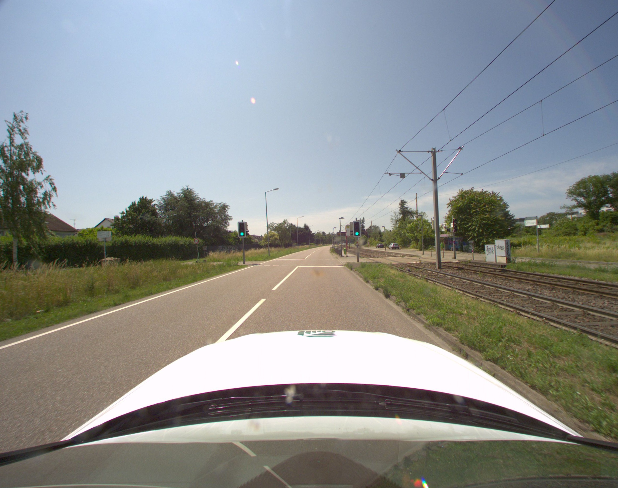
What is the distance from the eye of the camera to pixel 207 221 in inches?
1663

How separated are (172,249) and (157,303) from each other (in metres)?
26.6

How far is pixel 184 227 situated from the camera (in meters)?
37.0

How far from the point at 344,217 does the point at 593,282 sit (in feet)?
67.0

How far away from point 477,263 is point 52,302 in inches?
787

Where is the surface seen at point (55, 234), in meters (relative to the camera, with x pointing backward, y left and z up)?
(-18.25, 20.37, 0.66)

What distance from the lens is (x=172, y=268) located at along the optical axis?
11084 millimetres

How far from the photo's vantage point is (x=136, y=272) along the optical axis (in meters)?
8.91

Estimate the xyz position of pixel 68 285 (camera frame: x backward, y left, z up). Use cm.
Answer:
(-661, 701, -120)

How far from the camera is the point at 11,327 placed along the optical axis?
15.0 feet

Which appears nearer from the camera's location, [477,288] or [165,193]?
[477,288]

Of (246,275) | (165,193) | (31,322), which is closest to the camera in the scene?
(31,322)

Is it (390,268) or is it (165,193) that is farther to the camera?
(165,193)

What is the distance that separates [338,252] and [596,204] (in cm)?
6567

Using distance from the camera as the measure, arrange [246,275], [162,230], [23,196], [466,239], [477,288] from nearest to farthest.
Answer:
[477,288] → [246,275] → [23,196] → [466,239] → [162,230]

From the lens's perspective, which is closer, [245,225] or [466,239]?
[245,225]

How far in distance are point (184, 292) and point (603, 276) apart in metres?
15.4

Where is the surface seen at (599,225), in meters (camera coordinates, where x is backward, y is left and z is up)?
(-44.22, -54.63, 3.19)

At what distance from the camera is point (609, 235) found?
1419 inches

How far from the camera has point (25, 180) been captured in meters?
16.5

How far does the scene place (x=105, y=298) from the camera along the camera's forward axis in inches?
274

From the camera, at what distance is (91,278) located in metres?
7.32

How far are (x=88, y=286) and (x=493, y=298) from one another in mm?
12011
